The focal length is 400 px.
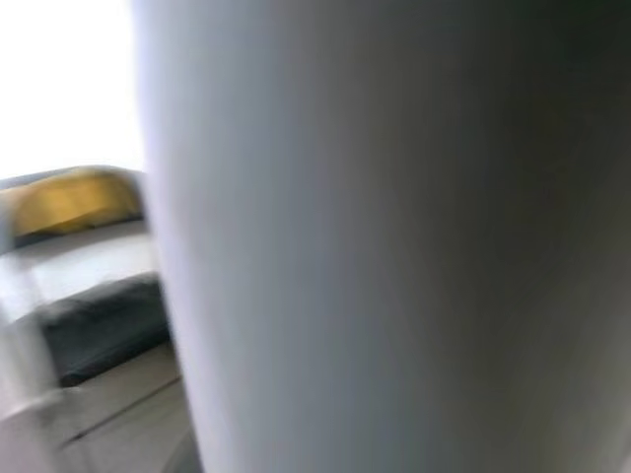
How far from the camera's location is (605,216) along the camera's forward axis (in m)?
0.080

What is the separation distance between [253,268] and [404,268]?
0.030 meters

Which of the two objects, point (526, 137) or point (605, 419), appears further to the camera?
point (605, 419)

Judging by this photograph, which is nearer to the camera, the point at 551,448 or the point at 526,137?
the point at 526,137

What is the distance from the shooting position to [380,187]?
6.1 cm

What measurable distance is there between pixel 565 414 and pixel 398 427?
0.122 ft

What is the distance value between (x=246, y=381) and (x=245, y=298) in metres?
0.017

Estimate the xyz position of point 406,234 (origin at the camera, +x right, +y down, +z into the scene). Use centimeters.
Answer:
(1.6, 0.0, 7.1)

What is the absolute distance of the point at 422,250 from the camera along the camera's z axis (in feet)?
0.237

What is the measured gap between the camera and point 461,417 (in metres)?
0.079

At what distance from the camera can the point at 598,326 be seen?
3.12 inches

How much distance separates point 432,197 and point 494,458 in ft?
0.205

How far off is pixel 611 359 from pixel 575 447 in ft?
0.074

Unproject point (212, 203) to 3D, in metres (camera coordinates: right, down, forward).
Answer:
(-0.014, -0.004, 0.055)

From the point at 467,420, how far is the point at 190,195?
69 millimetres

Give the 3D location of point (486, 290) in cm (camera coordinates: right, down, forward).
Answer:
(2.9, 1.0, 6.8)

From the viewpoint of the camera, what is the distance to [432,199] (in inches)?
2.43

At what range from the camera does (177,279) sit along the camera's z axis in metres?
0.073

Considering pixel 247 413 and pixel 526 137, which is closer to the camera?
pixel 526 137

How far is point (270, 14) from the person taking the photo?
4.6 cm

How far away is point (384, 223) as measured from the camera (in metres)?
0.070
